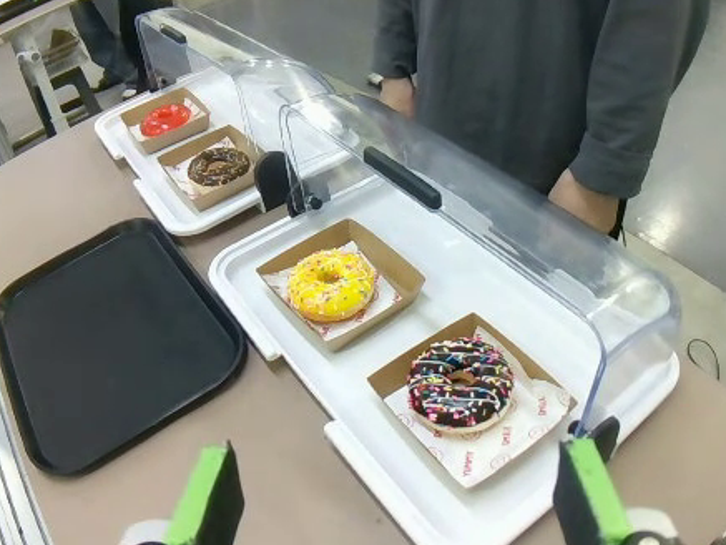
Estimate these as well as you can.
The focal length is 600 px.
Input: Distance between the yellow-glazed donut at (331, 283) and the black tray at (117, 339) please
Give it in cm. No need to be exact. Digits only.
Output: 26
Input: Set the gripper width for the yellow-glazed donut at (331, 283): how wide is it? Give it in cm. No need to be exact. Digits only.
Output: 9
Input: Find the distance between the yellow-glazed donut at (331, 283) and the camera. Give it in cm. No need to be exact. Digits only.
Output: 62
Input: Looking at this photo, what's the depth of the black tray at (117, 339)? Give it in cm. No need to be exact. Digits only.
Output: 64
